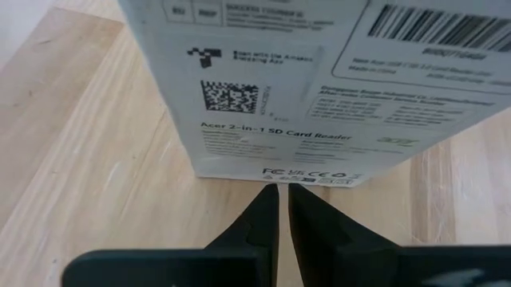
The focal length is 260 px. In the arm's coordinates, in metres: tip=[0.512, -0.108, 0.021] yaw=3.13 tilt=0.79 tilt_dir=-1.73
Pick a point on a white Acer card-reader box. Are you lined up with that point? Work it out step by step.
White Acer card-reader box: at (320, 95)
Where the gripper would land if lowered vertically: (273, 201)
Gap right in the image: about -0.003 m
Gap up in the image: about 0.008 m
Image right, in the arm's axes = (cos(yaw), sin(yaw)) = (cos(3.13), sin(3.13)) = (-1.000, 0.012)
Image up, in the arm's axes = (-sin(yaw), cos(yaw)) = (-0.012, -1.000)
Move = gap right * image right + gap up * image up = -0.003 * (-1.000, 0.012) + 0.008 * (-0.012, -1.000) = (0.003, -0.008) m
Goal = tip + move = (0.512, -0.108) + (0.003, -0.008) = (0.515, -0.116) m
Distance to move = sqrt(0.003^2 + (-0.008)^2) = 0.009 m
Lined up (within 0.02 m)? 0.009 < 0.02, so yes
